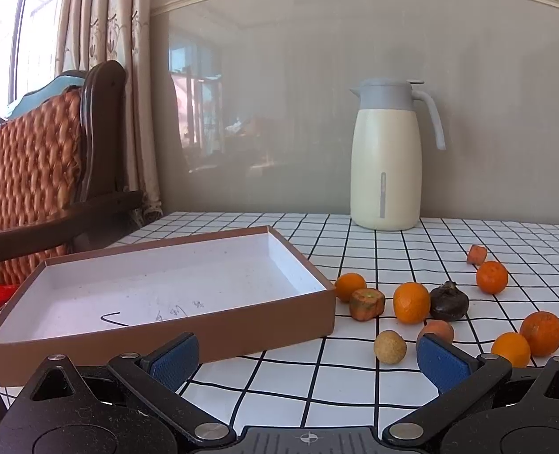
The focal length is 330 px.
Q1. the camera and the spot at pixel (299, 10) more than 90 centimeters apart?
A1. no

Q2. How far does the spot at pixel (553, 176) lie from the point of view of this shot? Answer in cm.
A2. Around 55 centimeters.

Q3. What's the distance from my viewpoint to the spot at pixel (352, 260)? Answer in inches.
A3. Looks like 18 inches.

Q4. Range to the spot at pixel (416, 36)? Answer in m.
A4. Somewhere near 0.57 meters.

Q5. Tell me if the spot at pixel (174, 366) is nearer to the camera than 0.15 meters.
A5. yes

